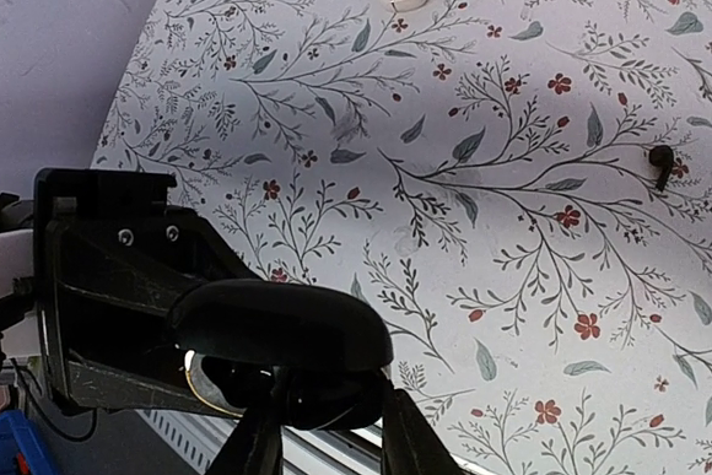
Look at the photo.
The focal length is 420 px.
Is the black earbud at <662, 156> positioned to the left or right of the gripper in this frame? right
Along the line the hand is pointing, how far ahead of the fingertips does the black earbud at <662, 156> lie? Approximately 13.8 centimetres.
